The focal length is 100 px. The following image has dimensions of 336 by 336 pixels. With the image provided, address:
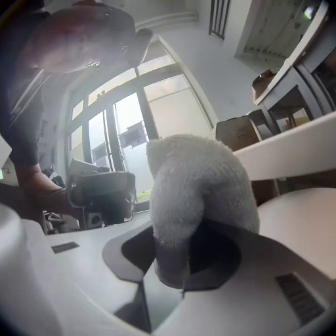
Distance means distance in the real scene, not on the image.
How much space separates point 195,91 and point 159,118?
2.698 ft

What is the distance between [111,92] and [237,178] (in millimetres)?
2823

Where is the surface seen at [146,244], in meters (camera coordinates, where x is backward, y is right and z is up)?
(-0.070, -0.019, -0.064)

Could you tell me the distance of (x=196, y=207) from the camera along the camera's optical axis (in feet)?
0.22

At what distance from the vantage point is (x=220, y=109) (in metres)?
1.16

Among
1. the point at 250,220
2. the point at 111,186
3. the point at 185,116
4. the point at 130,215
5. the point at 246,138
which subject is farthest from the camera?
the point at 185,116

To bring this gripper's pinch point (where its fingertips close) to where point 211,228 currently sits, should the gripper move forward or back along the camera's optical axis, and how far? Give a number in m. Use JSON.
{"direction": "back", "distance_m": 0.042}

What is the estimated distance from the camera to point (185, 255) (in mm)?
68

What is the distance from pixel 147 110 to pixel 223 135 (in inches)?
63.14

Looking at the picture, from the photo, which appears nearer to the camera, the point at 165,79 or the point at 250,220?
the point at 250,220

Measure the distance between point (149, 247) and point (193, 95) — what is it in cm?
213.7

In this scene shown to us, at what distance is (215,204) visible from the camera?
0.07 m

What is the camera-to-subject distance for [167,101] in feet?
5.46

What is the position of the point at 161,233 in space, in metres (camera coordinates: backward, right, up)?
(-0.069, -0.005, -0.052)

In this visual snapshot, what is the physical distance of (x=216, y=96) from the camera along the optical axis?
116.9cm

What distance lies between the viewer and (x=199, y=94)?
135.8 cm

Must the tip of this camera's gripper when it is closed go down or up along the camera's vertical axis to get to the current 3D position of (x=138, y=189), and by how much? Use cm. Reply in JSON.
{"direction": "down", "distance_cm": 31.1}

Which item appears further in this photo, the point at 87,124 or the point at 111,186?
the point at 87,124

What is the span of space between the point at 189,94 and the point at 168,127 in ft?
2.65

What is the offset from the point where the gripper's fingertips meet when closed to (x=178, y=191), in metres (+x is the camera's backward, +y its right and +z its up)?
(0.038, 0.011, 0.036)

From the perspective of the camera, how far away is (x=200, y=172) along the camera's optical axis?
6.8cm

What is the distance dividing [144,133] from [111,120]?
853 millimetres

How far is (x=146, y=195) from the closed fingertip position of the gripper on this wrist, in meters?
1.60

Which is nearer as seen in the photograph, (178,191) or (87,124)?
(178,191)

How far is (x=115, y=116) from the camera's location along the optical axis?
5.900 feet

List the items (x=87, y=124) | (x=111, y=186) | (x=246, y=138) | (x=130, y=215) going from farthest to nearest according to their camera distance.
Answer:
(x=87, y=124) → (x=246, y=138) → (x=130, y=215) → (x=111, y=186)

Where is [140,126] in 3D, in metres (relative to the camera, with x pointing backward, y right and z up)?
(-1.684, -0.494, 0.751)
